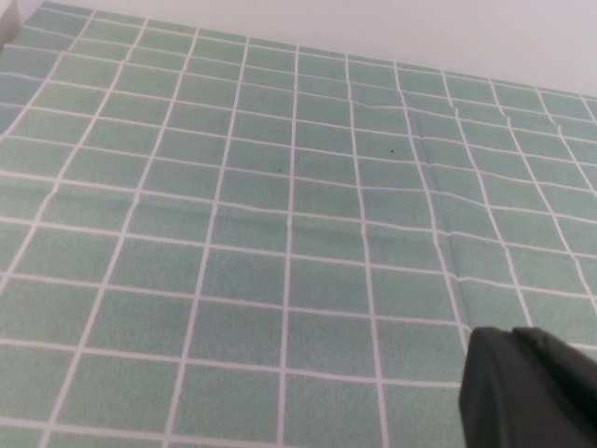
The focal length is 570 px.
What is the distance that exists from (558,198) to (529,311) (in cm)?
17.4

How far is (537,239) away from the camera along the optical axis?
1.615 feet

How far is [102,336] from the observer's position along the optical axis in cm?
36.0

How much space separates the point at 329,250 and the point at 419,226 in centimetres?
8.8

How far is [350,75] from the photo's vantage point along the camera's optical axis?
69.8 cm

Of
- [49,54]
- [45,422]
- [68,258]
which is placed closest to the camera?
[45,422]

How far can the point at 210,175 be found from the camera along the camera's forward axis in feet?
1.657

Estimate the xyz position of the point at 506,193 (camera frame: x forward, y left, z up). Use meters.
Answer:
(0.541, -0.195, 0.034)

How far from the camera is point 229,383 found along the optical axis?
0.344 m

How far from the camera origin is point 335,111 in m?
0.624

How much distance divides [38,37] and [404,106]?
0.422 meters

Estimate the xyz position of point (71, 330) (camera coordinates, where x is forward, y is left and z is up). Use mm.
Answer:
(360, 144, -64)

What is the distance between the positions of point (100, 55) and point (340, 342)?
1.464 feet

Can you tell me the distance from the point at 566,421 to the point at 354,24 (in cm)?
69.4

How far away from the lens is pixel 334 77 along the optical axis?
2.255 feet

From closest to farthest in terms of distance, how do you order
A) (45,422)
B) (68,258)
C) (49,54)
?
(45,422), (68,258), (49,54)

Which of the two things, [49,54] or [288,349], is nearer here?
[288,349]

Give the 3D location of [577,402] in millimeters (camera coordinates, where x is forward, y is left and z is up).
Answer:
(89, -43, -27)

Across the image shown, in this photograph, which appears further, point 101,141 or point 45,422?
point 101,141

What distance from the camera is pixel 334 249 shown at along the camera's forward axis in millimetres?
446

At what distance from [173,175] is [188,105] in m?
0.124

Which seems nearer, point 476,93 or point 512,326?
point 512,326

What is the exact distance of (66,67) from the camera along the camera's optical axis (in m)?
0.604
